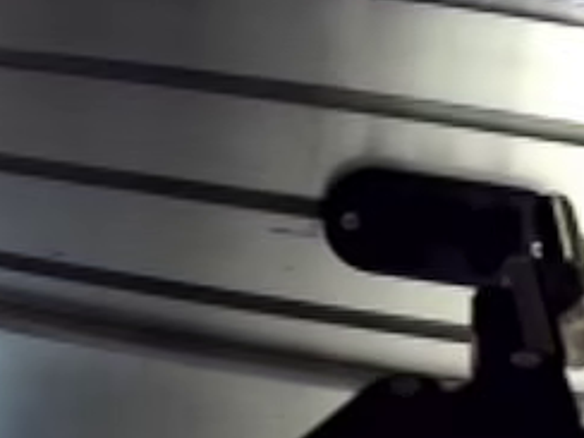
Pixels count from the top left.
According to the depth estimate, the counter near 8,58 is 40.4 cm from the camera.
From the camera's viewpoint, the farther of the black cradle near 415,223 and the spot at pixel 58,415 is the spot at pixel 58,415.
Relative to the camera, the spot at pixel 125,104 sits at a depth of 39.9 cm.
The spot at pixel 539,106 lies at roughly 36.8 cm from the camera.
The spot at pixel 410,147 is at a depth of 38.5 cm.
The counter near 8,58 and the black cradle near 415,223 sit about 19.9 cm from each other.
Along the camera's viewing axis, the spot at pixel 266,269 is 41.4 cm out.
